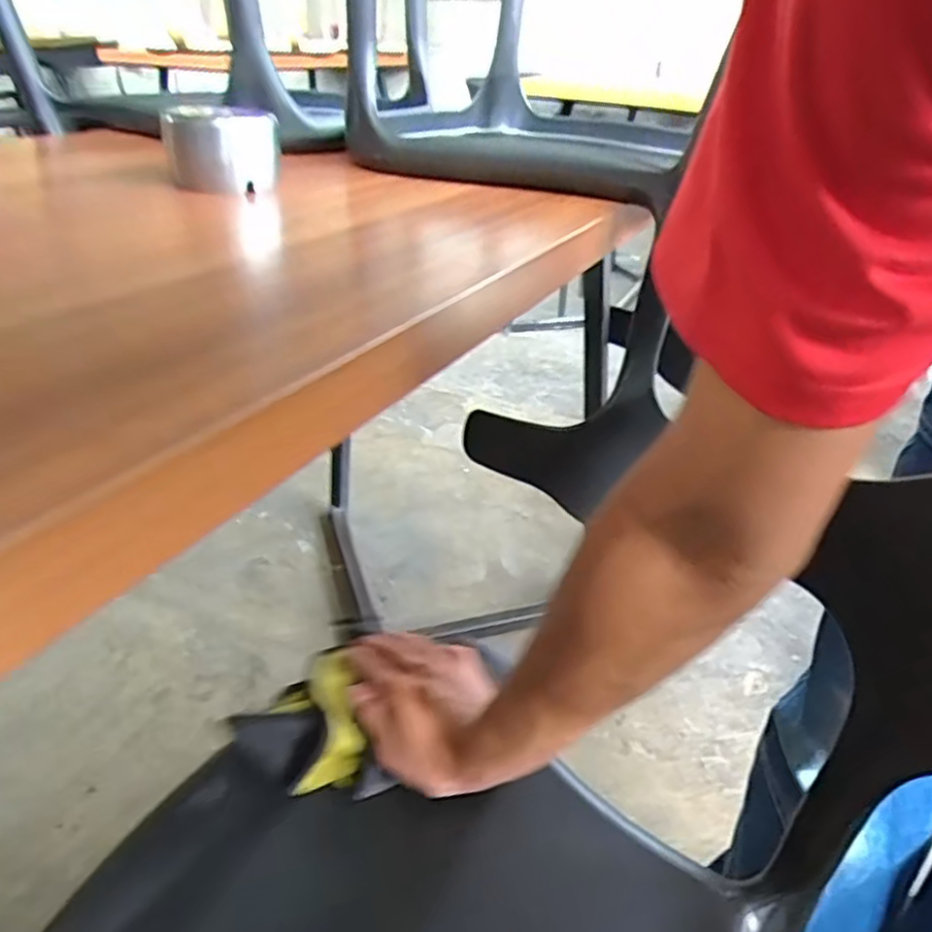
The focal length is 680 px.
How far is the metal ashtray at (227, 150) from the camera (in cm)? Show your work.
Edge pixels: (164, 150), (279, 150)
True size ~ 8.9 cm
Size in pixels = 279 - 164 = 115 px
Distance = focal length * true size / size in pixels = 680 * 8.9 / 115 = 52.6 cm
